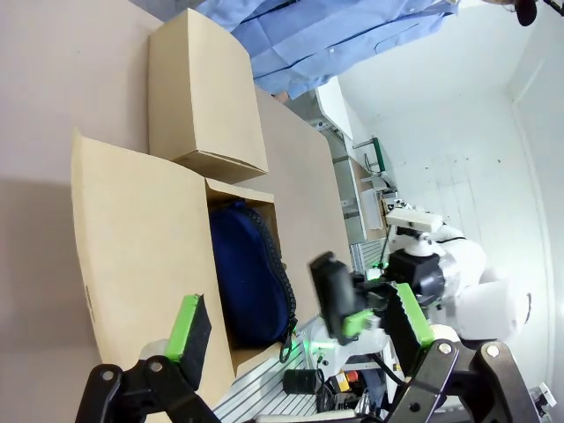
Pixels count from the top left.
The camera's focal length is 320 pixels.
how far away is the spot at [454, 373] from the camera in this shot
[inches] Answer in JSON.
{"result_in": 3.1}
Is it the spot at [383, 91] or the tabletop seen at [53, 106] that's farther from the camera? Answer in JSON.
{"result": "spot at [383, 91]"}
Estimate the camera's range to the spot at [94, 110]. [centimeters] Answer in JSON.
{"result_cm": 32.7}
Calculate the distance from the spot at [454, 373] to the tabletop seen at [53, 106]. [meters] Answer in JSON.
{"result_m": 0.400}
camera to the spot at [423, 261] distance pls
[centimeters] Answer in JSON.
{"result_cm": 40.3}
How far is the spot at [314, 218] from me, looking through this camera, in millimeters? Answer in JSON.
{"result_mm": 929}
